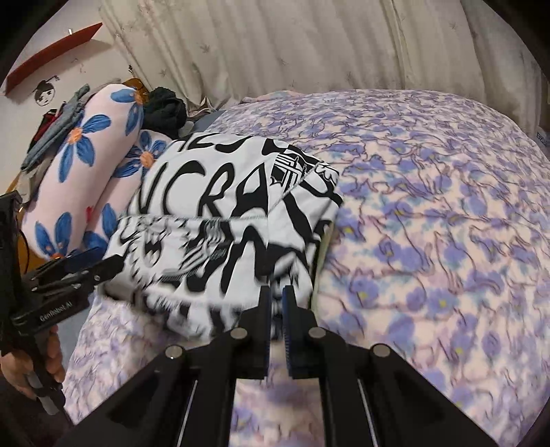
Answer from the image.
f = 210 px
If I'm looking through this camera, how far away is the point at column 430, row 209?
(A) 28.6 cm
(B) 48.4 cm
(A)
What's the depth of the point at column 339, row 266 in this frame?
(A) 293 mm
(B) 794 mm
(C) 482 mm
(A)
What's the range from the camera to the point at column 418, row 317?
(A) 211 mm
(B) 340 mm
(A)
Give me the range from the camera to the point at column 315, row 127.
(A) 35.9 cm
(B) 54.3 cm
(B)
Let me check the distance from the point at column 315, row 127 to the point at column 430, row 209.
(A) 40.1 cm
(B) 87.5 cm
(A)
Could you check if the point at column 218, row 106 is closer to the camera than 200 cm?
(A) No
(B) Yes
(B)
